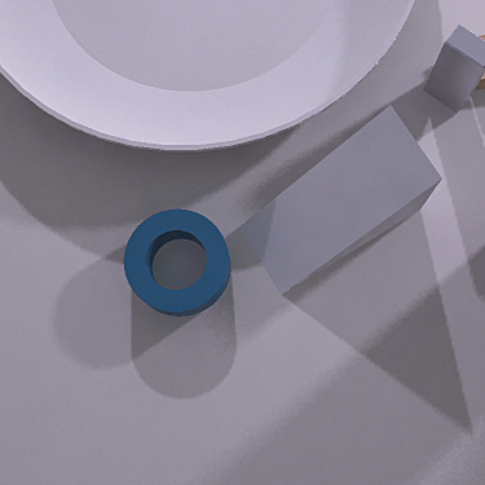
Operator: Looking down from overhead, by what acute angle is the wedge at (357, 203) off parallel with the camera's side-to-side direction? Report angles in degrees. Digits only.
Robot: 31
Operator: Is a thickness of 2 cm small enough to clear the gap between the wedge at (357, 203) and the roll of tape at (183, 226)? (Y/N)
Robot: N
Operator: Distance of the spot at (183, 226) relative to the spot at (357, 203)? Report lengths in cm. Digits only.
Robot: 9
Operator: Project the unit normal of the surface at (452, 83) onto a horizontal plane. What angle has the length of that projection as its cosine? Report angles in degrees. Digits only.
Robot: 0
